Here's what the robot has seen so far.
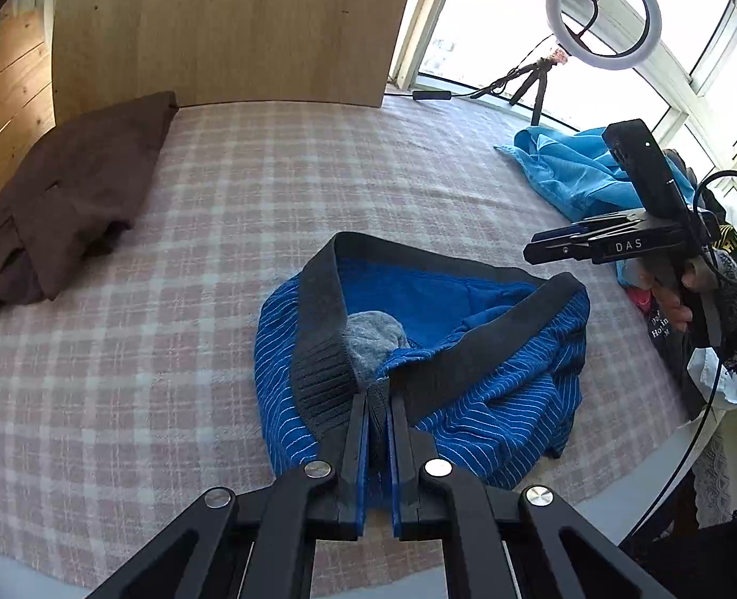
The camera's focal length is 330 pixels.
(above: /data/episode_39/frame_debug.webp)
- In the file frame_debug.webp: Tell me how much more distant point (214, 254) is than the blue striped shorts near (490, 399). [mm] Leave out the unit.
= 83
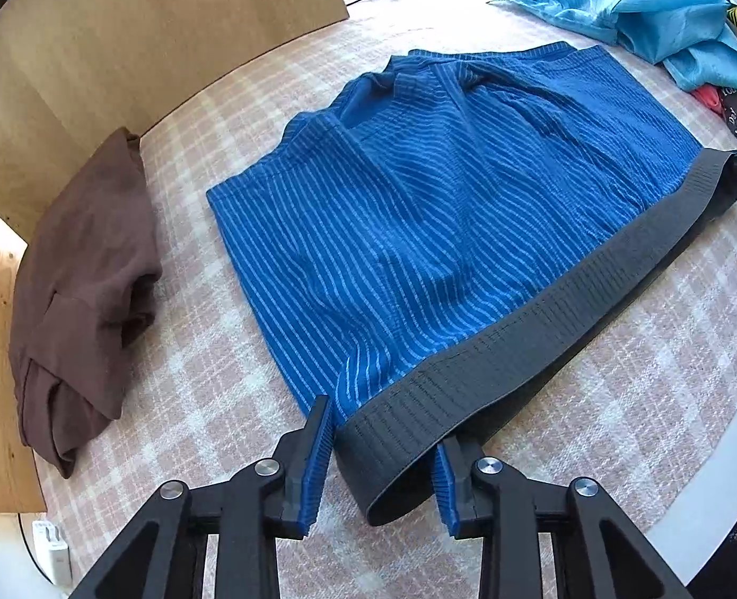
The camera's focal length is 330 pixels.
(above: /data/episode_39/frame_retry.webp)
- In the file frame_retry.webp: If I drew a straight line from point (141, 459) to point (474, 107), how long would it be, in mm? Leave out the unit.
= 324
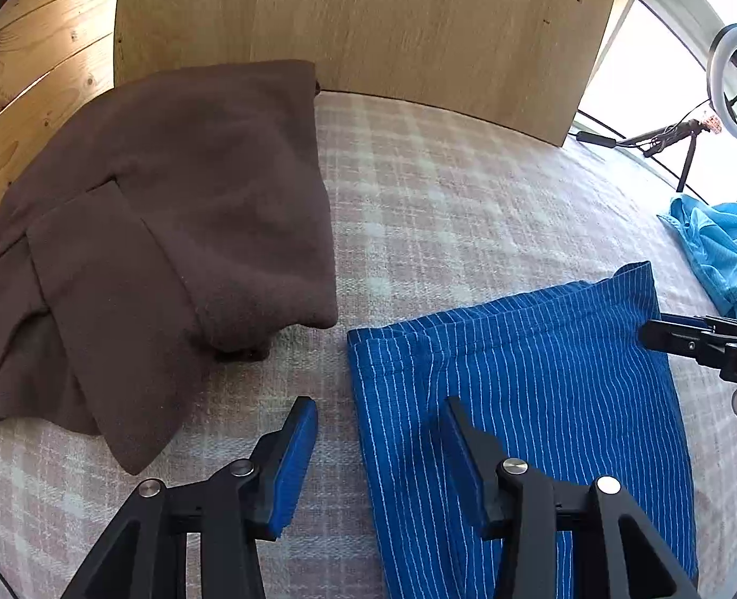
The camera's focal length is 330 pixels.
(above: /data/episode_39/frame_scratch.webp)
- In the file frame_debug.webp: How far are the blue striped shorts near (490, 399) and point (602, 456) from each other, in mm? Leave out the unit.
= 185
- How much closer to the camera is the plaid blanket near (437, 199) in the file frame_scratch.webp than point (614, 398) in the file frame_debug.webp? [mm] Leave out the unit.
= 37
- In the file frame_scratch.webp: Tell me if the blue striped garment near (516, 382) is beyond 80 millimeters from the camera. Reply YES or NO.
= YES
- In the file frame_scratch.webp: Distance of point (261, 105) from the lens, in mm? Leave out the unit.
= 188
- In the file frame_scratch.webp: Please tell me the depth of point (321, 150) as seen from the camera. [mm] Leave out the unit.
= 230
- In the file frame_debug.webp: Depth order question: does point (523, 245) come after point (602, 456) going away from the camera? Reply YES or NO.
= YES
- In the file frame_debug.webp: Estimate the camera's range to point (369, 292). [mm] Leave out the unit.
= 232
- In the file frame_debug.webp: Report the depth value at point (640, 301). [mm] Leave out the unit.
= 343
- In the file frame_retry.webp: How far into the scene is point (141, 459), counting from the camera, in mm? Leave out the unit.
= 156
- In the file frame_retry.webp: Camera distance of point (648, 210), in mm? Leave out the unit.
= 138
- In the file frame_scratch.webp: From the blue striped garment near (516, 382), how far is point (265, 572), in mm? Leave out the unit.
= 135
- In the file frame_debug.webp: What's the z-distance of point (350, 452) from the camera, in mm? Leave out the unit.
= 81
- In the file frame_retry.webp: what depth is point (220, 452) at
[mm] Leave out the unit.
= 149
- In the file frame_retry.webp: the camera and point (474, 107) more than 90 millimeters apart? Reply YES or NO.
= YES
